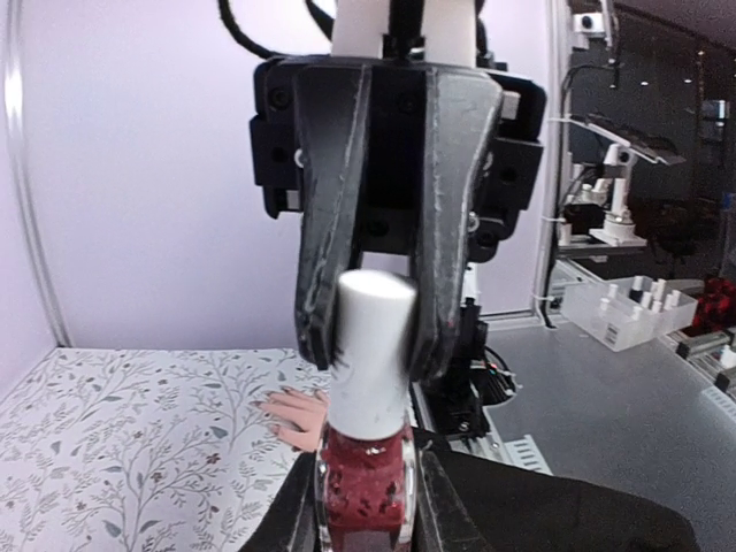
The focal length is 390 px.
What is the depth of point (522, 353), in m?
0.612
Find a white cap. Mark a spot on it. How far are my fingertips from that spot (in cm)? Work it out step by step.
Where the fingertips would meet: pixel (365, 469), depth ≈ 9.4 cm
White cap: pixel (369, 391), depth ≈ 6.6 cm
Ahead = object depth - fingertip depth = 6.6 - 9.4 = -2.8 cm
Right of the fingertips ≈ 0.1 cm
Down from the fingertips ≈ -3.1 cm
Straight-line distance = √(ahead² + right² + down²) = √((-2.8)² + 0.1² + (-3.1)²) = 4.2 cm
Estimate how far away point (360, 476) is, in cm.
6.9
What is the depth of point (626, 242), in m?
1.085
